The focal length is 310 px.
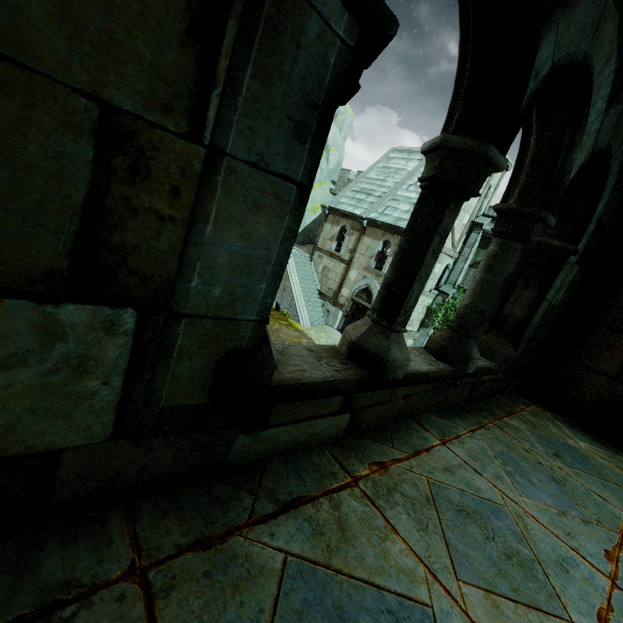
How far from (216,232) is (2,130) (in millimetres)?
409

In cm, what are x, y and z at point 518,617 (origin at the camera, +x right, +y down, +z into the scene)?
(71, 106, 107)

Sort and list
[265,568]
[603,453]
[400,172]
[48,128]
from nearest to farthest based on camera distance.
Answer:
[48,128] < [265,568] < [603,453] < [400,172]

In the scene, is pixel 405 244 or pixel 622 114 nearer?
pixel 405 244

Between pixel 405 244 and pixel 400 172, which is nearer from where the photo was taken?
pixel 405 244

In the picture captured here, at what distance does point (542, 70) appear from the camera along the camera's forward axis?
1.34 meters

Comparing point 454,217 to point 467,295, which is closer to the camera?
point 454,217

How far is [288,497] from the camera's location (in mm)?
1203

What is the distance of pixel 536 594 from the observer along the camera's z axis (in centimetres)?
119

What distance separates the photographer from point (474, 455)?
6.52ft

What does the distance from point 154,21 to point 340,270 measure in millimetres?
21072

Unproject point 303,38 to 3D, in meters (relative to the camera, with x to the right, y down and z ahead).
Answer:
(-0.02, -0.65, 0.74)

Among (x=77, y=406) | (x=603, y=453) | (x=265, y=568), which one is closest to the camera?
(x=77, y=406)

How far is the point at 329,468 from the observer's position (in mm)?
1426

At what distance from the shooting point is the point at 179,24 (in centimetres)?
61

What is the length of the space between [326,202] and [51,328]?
23.1m

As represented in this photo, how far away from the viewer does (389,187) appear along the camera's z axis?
68.5 ft

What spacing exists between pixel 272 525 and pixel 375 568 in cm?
38

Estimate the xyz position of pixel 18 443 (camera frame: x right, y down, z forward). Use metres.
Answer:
(-0.71, 0.32, 0.75)

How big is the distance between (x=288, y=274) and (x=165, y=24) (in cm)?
2083

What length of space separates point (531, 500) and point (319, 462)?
4.18 ft

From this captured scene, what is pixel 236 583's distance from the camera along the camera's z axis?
878mm

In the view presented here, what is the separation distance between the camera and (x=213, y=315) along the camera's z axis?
2.99 ft
